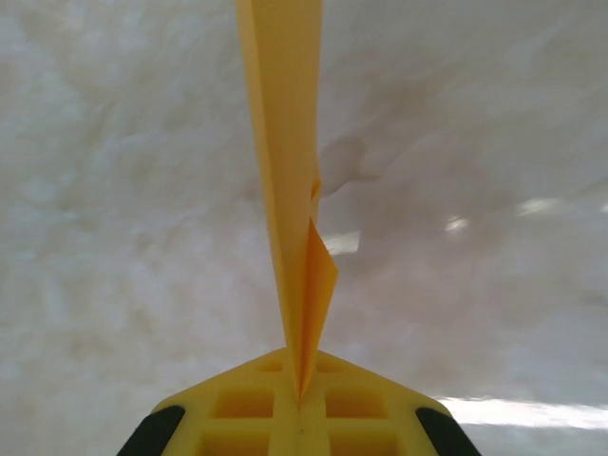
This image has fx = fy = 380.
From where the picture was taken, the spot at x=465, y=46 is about 165mm away.
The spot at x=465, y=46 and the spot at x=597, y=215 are 90mm apart.
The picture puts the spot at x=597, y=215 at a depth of 148mm.
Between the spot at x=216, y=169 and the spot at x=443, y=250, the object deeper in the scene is the spot at x=216, y=169.
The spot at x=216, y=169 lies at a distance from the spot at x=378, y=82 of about 107mm.
